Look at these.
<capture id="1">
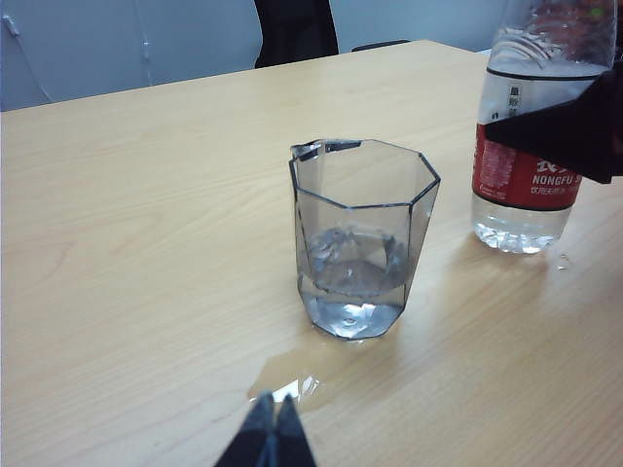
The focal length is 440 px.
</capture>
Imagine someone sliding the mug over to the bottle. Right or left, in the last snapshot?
right
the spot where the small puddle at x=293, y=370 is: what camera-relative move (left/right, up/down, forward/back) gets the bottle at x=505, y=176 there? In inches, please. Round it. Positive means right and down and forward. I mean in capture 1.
-6, 5, -2
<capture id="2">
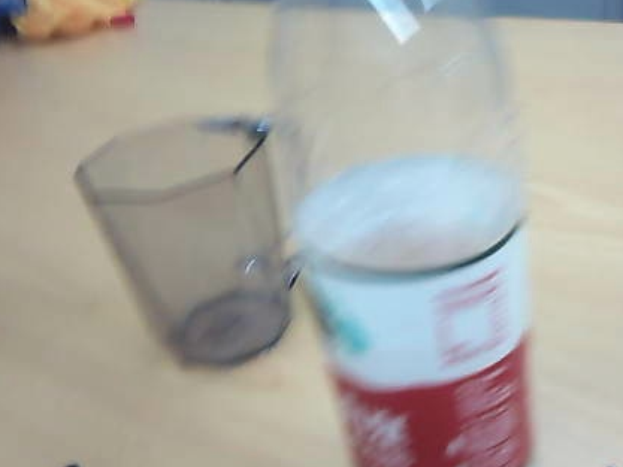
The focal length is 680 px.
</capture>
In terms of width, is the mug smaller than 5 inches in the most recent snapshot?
yes
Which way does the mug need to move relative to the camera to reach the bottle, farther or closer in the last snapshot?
closer
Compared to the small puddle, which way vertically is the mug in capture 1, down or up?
up
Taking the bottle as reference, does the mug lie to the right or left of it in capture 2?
left
